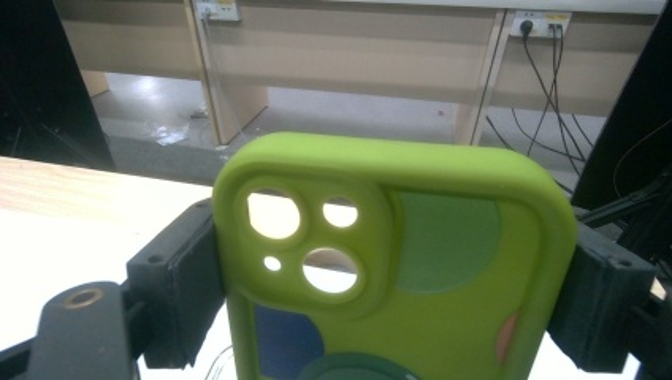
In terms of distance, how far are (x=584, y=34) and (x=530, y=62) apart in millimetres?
173

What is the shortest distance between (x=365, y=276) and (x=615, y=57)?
153.8 cm

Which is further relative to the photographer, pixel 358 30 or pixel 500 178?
pixel 358 30

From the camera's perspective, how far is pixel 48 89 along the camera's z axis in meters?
1.12

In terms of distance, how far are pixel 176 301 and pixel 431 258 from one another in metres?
0.05

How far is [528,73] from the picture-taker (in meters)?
1.26

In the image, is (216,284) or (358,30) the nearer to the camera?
(216,284)

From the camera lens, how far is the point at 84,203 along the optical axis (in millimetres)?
331

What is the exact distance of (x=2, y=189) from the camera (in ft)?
1.14

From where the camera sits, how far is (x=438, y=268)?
2.86 inches

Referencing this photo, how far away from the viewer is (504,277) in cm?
7.1

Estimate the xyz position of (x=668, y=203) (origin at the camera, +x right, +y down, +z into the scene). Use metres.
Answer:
(0.903, 0.036, 0.932)

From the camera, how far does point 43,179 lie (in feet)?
1.19

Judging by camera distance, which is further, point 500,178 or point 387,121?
point 387,121

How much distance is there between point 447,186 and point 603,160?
1.28 m

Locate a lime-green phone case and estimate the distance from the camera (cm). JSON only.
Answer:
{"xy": [476, 182], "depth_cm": 6.4}

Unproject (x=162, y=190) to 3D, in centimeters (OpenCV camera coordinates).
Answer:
(-17.9, 0.1, 35.3)

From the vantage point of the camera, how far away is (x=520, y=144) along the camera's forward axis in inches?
63.59
